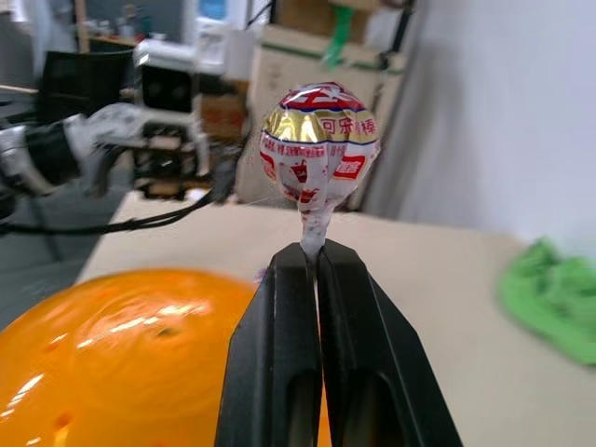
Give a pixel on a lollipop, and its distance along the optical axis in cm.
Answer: column 318, row 140, 8.8 centimetres
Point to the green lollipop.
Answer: green lollipop not found
